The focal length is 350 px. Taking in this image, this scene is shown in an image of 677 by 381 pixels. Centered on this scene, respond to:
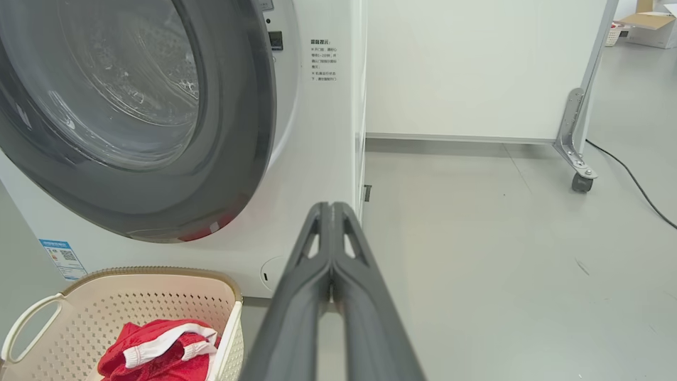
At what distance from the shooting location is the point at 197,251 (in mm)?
553

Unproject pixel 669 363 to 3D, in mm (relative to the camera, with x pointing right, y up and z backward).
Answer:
(505, -264, -544)

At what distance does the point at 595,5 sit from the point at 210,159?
927 millimetres

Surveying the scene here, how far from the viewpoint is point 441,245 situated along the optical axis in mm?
769

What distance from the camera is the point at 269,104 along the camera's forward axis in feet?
0.98

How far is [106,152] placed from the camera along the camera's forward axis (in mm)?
461

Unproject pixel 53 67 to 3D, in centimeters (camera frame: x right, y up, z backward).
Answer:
(-38.5, 16.7, -43.4)

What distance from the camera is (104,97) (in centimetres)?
46.8

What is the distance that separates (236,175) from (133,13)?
0.25 metres

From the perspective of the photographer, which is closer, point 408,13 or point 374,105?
point 408,13

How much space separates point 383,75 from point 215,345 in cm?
78.1

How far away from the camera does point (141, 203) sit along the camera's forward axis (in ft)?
1.43

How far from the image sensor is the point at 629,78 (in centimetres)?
172.4

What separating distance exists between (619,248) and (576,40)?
49.2 cm

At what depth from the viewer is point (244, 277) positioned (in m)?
0.58

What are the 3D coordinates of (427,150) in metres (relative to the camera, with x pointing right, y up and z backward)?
(0.282, 0.129, -1.133)

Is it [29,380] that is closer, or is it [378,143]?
[29,380]

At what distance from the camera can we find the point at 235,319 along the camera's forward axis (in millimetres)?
430

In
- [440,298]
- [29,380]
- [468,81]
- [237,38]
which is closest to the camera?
[237,38]

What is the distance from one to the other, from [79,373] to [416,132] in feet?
3.12

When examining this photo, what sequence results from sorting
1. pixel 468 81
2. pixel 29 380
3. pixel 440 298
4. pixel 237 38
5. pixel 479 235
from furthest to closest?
pixel 468 81 > pixel 479 235 > pixel 440 298 > pixel 29 380 > pixel 237 38

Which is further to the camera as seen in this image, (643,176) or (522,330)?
(643,176)

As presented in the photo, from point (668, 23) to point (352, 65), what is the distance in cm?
296.9
